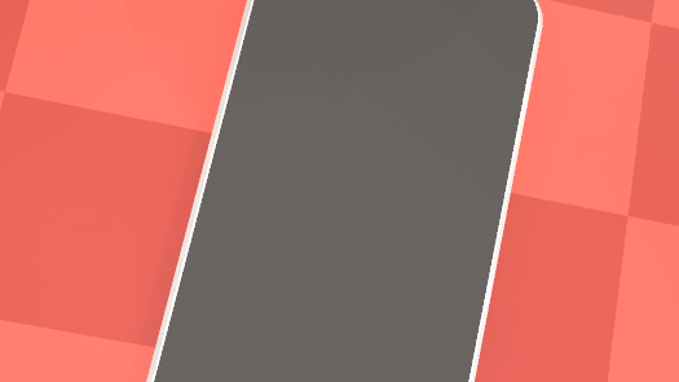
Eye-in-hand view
i need the depth for the phone at (x=349, y=198)
A: 0.262 m B: 0.130 m
Answer: B
i need the depth for the spot at pixel (x=309, y=263)
A: 0.249 m B: 0.127 m
Answer: B
i need the depth for the spot at pixel (x=567, y=202)
A: 0.205 m B: 0.143 m C: 0.294 m
Answer: B
i need the depth for the spot at pixel (x=113, y=67)
A: 0.263 m B: 0.136 m
Answer: B
